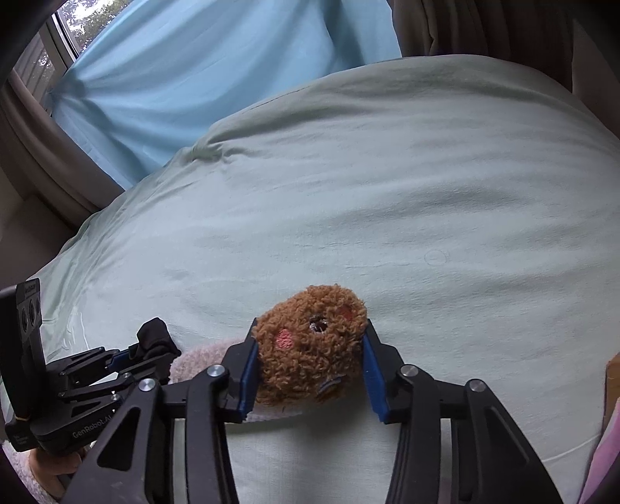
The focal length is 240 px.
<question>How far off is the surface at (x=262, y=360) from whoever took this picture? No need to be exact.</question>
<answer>9 cm</answer>
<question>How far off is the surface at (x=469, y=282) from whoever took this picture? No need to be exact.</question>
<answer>11 cm</answer>
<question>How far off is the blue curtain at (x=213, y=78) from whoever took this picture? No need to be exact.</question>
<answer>50 cm</answer>
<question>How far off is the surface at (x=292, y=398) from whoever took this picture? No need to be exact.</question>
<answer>9 cm</answer>
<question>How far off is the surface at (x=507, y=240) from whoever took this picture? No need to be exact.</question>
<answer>11 cm</answer>
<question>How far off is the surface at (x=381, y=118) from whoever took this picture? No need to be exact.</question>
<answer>24 cm</answer>
